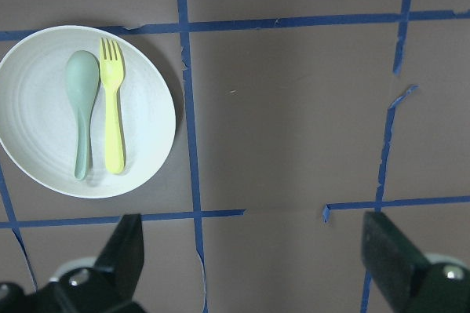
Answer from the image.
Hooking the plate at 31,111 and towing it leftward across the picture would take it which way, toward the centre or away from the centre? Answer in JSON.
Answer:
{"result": "away from the centre"}
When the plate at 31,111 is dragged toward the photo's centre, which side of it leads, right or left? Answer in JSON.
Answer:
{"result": "right"}
